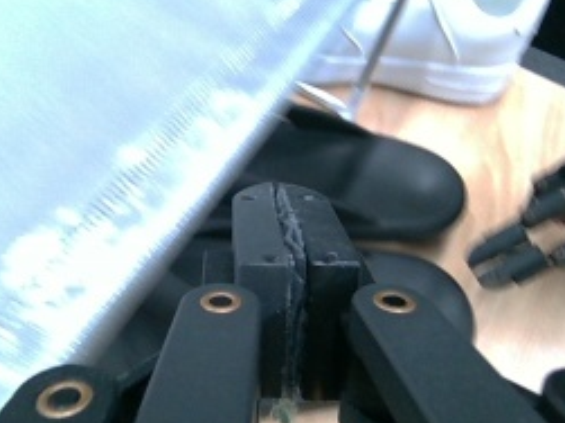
Query: What distance separates pixel <268, 302> from the camera, in centimeters?
Result: 8.2 centimeters.
Query: Which is the far one, pixel <221, 91> or pixel <437, 70>?
Result: Pixel <437, 70>.
Query: Who is nearer to the camera, pixel <471, 181> or pixel <178, 61>?
Result: Pixel <178, 61>.
Query: For the log: distance between pixel <178, 61> and pixel <437, 70>, in centimeters?
Result: 32.1 centimeters.
Query: What's the additional depth of pixel <48, 52> compared with pixel <1, 336>, in centimeters?
Result: 5.0 centimeters.
Query: Distance of pixel <471, 181> relative to pixel <268, 302>, in centimeters?
Result: 38.3 centimeters.
